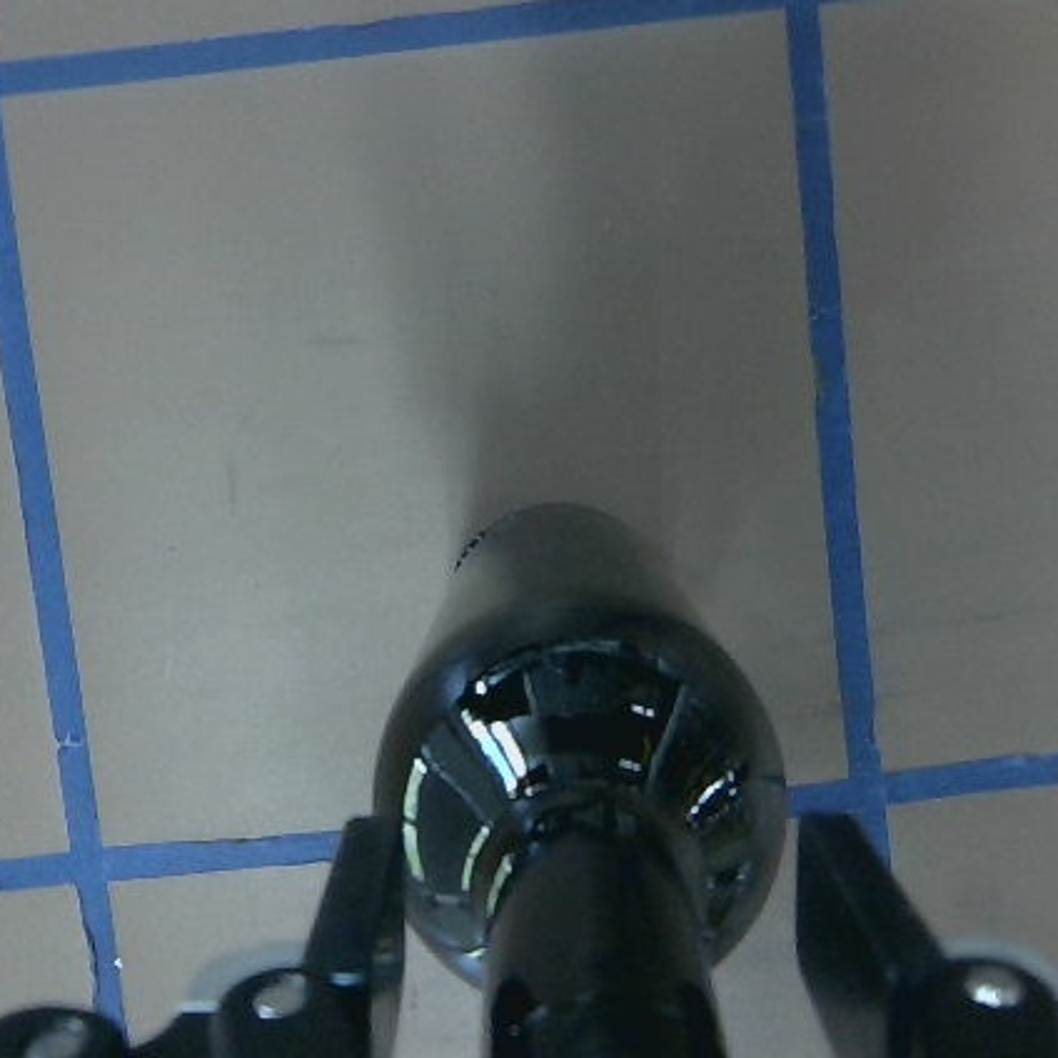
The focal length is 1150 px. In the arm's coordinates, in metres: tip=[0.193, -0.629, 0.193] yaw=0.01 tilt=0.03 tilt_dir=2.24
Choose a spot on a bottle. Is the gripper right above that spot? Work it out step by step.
Bottle: pixel (575, 782)
Spot straight below the gripper: (597, 877)
Offset right in the image ≈ -0.002 m
Offset up in the image ≈ 0.004 m
Image right, in the arm's axes = (cos(yaw), sin(yaw)) = (cos(0.01), sin(0.01)) = (1.000, 0.010)
Image up, in the arm's axes = (-sin(yaw), cos(yaw)) = (-0.010, 1.000)
Move = offset right * image right + offset up * image up = -0.002 * (1.000, 0.010) + 0.004 * (-0.010, 1.000) = (-0.002, 0.004) m
Goal = tip + move = (0.193, -0.629) + (-0.002, 0.004) = (0.191, -0.625) m
Distance to move = sqrt((-0.002)^2 + 0.004^2) = 0.004 m
Lined up (within 0.02 m)? 0.004 < 0.02, so yes
